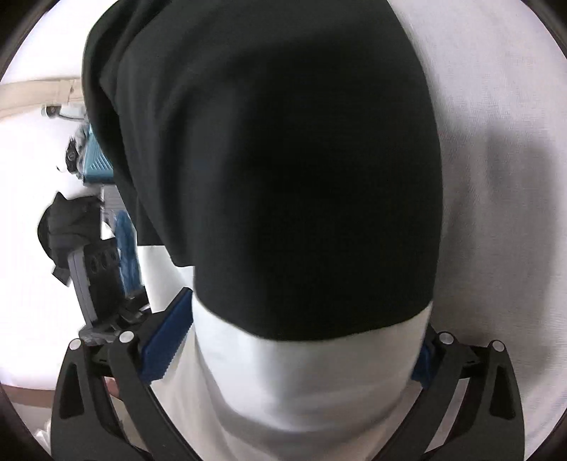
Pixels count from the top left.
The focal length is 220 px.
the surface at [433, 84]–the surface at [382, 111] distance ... 2.2 inches
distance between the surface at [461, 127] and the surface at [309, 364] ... 4.3 inches
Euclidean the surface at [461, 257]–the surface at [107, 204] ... 43.5 inches
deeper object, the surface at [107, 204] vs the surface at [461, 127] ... The surface at [107, 204]
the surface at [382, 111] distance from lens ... 1.9 inches
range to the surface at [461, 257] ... 2.7 inches
